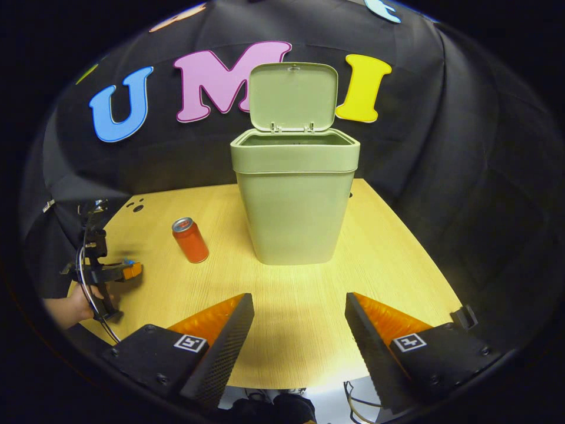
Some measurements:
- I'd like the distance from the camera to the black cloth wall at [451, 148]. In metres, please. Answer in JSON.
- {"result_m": 0.476}
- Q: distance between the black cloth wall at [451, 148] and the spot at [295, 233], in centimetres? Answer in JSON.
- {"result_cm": 73.2}
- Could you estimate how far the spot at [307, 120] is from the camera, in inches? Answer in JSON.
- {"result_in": 15.0}
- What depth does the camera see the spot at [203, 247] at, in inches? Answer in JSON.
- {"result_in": 16.3}
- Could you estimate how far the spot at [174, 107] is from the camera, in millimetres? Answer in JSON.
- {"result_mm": 437}
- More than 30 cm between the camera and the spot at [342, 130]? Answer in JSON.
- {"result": true}
